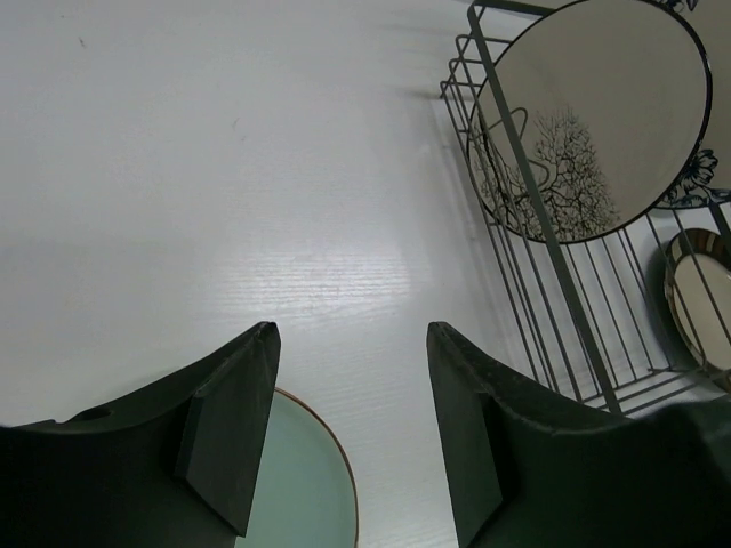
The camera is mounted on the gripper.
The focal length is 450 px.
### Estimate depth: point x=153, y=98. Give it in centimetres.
about 37.3 cm

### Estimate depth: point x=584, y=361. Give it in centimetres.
about 47.1 cm

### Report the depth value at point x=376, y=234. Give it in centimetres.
about 41.8 cm

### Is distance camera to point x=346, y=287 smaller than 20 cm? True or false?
false

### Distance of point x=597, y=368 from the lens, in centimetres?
about 33.8 cm

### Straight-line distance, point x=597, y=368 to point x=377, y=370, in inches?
about 6.8 in

